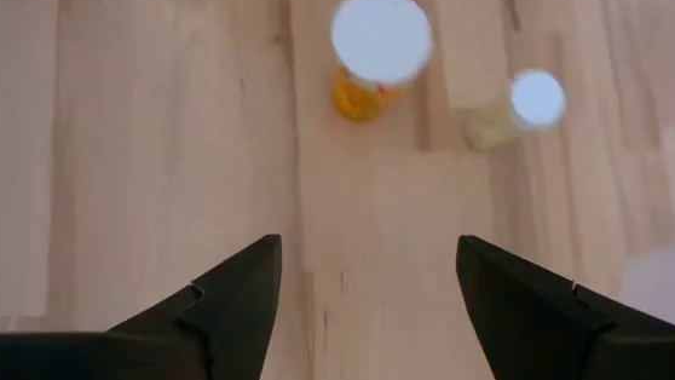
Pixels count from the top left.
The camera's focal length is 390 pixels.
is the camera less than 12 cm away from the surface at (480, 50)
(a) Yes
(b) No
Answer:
(b) No
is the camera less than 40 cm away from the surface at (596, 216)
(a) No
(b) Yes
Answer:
(b) Yes
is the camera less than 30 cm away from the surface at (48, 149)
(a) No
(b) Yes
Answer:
(b) Yes
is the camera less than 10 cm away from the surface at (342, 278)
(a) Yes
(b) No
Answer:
(b) No
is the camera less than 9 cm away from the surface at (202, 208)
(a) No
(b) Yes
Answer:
(a) No
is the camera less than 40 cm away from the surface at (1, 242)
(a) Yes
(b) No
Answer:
(a) Yes
